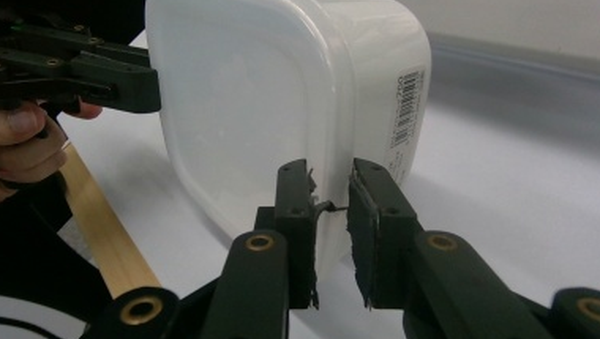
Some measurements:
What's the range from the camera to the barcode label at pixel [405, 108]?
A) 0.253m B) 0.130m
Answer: B)
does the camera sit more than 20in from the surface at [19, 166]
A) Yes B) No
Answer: B)
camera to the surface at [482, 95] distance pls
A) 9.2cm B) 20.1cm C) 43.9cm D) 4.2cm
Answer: B)
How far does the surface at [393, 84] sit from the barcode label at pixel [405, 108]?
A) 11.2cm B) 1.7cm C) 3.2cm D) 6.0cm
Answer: B)
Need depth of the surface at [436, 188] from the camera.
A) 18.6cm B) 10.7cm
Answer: A)
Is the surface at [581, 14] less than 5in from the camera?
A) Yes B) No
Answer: B)
